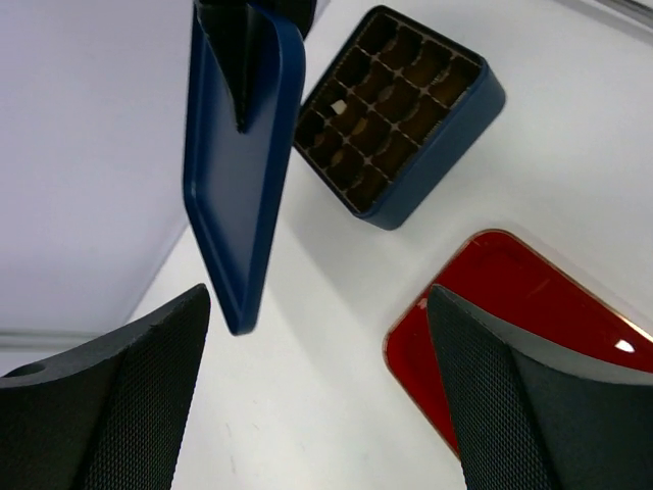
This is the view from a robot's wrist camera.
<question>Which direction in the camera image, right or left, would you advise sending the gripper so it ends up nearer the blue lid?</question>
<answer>Left.</answer>
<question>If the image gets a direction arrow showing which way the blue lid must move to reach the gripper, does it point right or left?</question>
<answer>Right.</answer>
